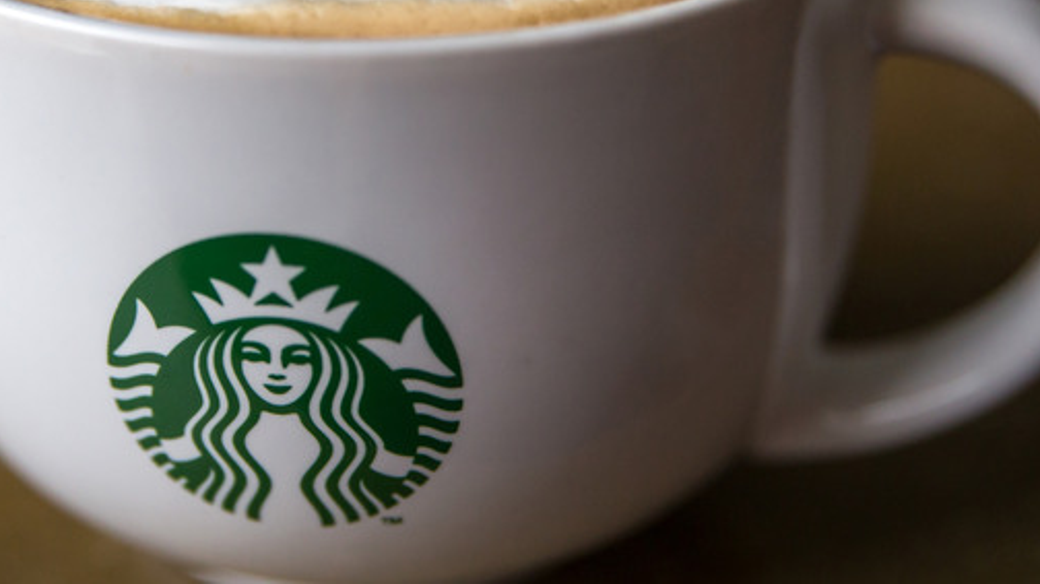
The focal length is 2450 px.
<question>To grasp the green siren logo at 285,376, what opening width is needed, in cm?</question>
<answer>Something like 3.4 cm.</answer>
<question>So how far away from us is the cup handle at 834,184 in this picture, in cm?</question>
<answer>Roughly 24.9 cm.</answer>
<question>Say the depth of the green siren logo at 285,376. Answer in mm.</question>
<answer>About 231 mm.</answer>
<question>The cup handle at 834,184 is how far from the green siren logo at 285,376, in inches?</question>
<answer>2.4 in</answer>
